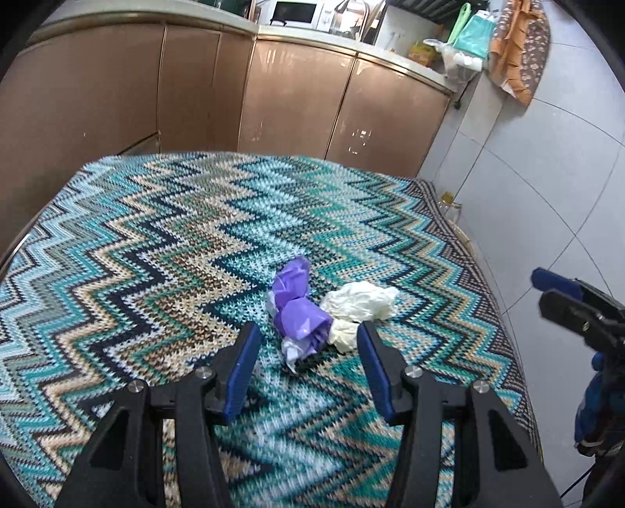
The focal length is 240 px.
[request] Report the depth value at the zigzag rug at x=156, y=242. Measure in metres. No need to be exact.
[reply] 0.18 metres.
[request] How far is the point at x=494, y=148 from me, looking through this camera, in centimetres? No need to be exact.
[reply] 64 centimetres.
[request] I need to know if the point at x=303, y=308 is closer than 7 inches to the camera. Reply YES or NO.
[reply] YES.
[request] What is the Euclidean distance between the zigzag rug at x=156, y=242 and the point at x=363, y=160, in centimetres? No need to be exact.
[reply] 107 centimetres.
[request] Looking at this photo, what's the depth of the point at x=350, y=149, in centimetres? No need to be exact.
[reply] 103 centimetres.
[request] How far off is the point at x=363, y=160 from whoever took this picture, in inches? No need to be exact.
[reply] 42 inches.
